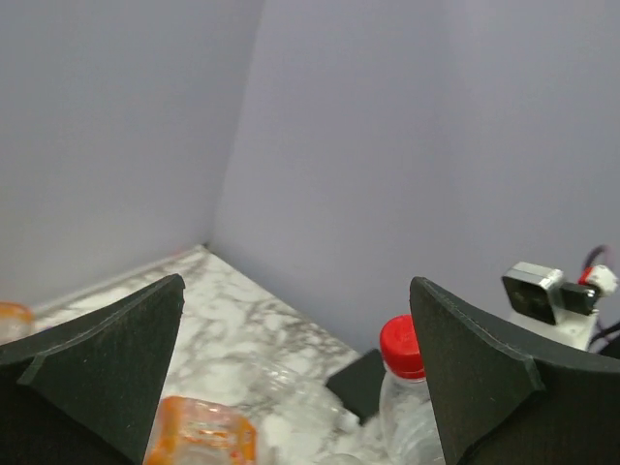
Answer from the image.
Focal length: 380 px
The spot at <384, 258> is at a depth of 77.0 cm.
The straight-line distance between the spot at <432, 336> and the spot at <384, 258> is 65.7 cm.
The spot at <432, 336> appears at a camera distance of 12.2 cm.
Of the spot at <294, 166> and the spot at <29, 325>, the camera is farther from the spot at <294, 166>.
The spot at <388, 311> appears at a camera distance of 79.7 cm.
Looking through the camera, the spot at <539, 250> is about 62.8 cm away.
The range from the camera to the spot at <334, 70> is 71.5 cm.
